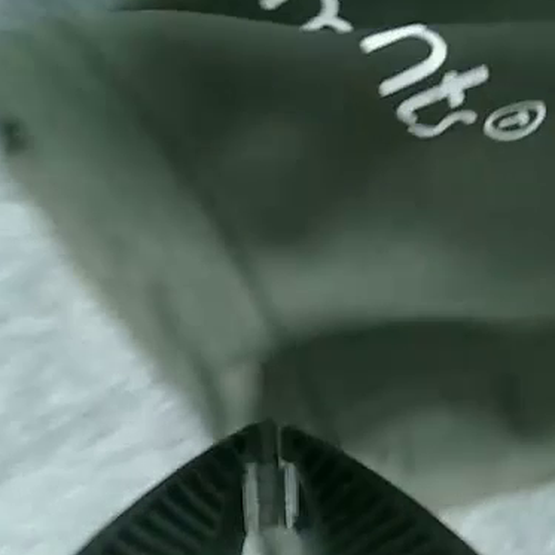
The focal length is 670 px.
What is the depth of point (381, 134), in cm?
14.0
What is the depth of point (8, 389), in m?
0.177
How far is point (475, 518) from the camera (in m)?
0.194
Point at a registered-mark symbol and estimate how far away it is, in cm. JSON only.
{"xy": [514, 121], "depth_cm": 14.0}
